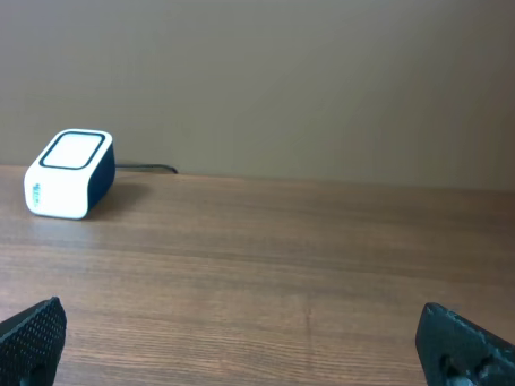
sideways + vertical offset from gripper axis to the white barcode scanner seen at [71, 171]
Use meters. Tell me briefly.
It's 0.224 m to the left and 0.111 m down.
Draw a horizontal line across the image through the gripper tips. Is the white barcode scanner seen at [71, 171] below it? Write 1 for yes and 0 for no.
0.
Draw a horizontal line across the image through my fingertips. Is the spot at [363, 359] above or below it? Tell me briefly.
The spot at [363, 359] appears below the fingertips in the image.
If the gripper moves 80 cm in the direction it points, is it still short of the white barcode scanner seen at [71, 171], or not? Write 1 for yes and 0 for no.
0
